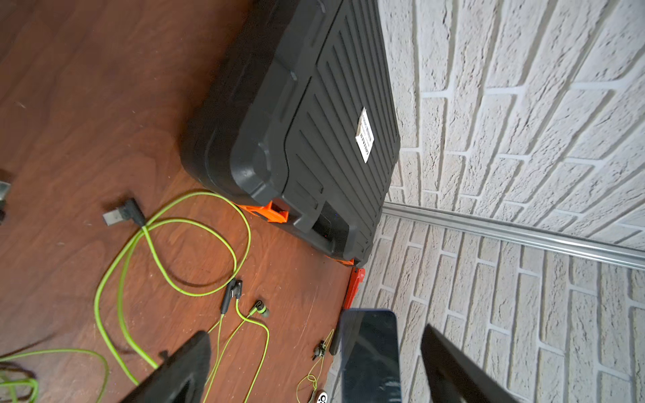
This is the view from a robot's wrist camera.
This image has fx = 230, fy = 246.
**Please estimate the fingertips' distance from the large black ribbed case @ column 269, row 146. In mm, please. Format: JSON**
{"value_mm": 116}

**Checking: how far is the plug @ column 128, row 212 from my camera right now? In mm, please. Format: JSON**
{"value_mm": 157}

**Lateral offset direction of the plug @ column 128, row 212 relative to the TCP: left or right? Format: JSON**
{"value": "left"}

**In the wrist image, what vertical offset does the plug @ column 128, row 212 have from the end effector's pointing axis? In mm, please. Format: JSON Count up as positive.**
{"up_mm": 15}

